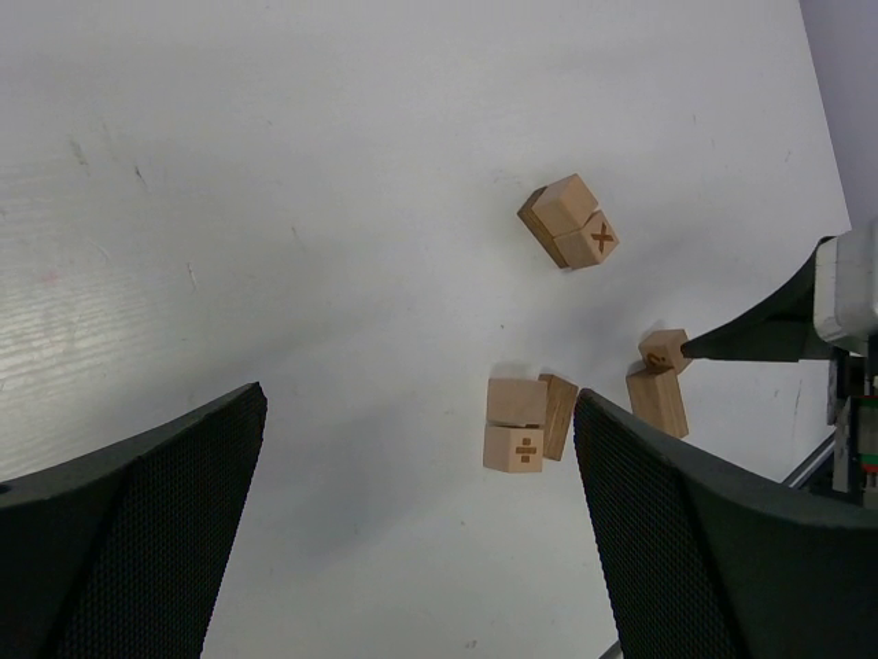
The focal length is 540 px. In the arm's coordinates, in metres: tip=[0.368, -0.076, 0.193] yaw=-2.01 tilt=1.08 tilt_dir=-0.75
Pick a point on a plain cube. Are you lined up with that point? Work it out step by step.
Plain cube: pixel (565, 205)
Where the gripper would land if lowered straight down: (269, 395)
Offset right in the picture ≈ 0.189 m
Offset up in the picture ≈ 0.135 m
Picture right, in the arm's axes = (cos(yaw), sin(yaw)) = (cos(-2.01), sin(-2.01)) = (-0.425, -0.905)
Picture up, in the arm's axes = (-sin(yaw), cos(yaw)) = (0.905, -0.425)
Move = offset right × picture right + offset up × picture up = 0.189 × (-0.425, -0.905) + 0.135 × (0.905, -0.425) = (0.042, -0.228) m
Goal = tip + move = (0.368, -0.076) + (0.042, -0.228) = (0.410, -0.304) m
Length of the move = √(0.042² + (-0.228)²) = 0.232 m
Lined up (within 0.02 m)? 0.232 ≥ 0.02, so no
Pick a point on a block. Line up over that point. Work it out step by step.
Block: pixel (513, 449)
Where the gripper would land if lowered straight down: (269, 395)
Offset right in the picture ≈ 0.158 m
Offset up in the picture ≈ -0.034 m
Picture right, in the arm's axes = (cos(yaw), sin(yaw)) = (cos(-2.01), sin(-2.01)) = (-0.425, -0.905)
Picture up, in the arm's axes = (-sin(yaw), cos(yaw)) = (0.905, -0.425)
Move = offset right × picture right + offset up × picture up = 0.158 × (-0.425, -0.905) + (-0.034) × (0.905, -0.425) = (-0.098, -0.129) m
Goal = tip + move = (0.368, -0.076) + (-0.098, -0.129) = (0.270, -0.205) m
Length of the move = √((-0.098)² + (-0.129)²) = 0.162 m
Lined up already (within 0.02 m)? 0.162 ≥ 0.02, so no
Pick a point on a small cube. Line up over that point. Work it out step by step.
Small cube: pixel (660, 349)
Where the gripper would land if lowered straight down: (269, 395)
Offset right in the picture ≈ 0.323 m
Offset up in the picture ≈ 0.042 m
Picture right, in the arm's axes = (cos(yaw), sin(yaw)) = (cos(-2.01), sin(-2.01)) = (-0.425, -0.905)
Picture up, in the arm's axes = (-sin(yaw), cos(yaw)) = (0.905, -0.425)
Move = offset right × picture right + offset up × picture up = 0.323 × (-0.425, -0.905) + 0.042 × (0.905, -0.425) = (-0.099, -0.310) m
Goal = tip + move = (0.368, -0.076) + (-0.099, -0.310) = (0.269, -0.386) m
Length of the move = √((-0.099)² + (-0.310)²) = 0.325 m
Lined up already (within 0.02 m)? 0.325 ≥ 0.02, so no
